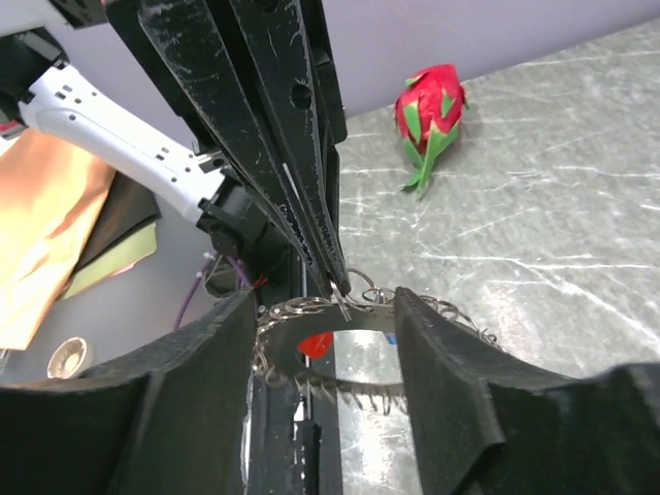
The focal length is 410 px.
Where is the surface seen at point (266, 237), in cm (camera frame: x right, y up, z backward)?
(-8.9, 1.0, -50.9)

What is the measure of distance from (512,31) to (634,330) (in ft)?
1.60

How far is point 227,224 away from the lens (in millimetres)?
443

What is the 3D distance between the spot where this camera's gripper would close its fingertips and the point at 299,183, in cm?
4.4

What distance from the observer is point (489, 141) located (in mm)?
566

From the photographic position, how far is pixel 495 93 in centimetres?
61.5

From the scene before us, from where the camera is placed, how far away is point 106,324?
0.60 meters

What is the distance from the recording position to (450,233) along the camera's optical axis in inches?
19.80

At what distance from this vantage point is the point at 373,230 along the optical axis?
0.55 meters

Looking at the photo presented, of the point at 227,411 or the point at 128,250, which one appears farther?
the point at 128,250

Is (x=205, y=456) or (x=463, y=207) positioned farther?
(x=463, y=207)

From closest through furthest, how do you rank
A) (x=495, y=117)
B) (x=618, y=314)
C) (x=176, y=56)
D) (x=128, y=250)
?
1. (x=176, y=56)
2. (x=618, y=314)
3. (x=495, y=117)
4. (x=128, y=250)

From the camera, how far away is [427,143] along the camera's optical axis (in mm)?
530

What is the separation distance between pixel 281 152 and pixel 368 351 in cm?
34.0

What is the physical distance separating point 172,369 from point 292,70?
10.8cm

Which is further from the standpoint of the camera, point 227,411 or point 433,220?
point 433,220

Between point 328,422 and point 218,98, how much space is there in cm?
37.2

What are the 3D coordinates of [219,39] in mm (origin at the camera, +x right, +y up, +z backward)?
(-39, 67, -131)

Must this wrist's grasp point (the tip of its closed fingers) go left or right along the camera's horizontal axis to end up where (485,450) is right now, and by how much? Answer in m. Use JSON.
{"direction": "right", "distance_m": 0.027}

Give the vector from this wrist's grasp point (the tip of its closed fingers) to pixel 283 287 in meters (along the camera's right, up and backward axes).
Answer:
(-0.066, -0.036, -0.380)

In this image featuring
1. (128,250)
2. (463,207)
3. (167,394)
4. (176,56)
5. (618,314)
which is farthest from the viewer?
(128,250)

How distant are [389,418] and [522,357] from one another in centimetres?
14.5

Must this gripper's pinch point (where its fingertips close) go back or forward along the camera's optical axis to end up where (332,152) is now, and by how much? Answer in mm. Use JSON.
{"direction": "forward", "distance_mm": 57}

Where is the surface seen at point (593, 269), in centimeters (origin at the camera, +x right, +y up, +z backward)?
(26.8, -2.5, -42.1)

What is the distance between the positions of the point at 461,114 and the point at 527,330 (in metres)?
0.29

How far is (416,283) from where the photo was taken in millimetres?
481

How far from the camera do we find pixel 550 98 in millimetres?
574
